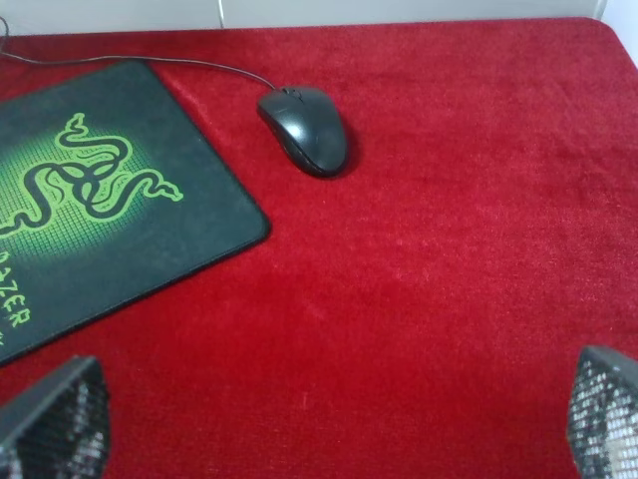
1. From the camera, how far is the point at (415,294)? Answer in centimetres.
43.2 cm
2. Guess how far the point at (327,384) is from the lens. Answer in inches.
15.4 in
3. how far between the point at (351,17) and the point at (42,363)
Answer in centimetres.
60.8 cm
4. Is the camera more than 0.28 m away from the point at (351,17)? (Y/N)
Y
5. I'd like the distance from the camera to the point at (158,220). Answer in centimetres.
47.7 cm
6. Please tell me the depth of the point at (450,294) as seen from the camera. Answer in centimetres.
43.1 cm
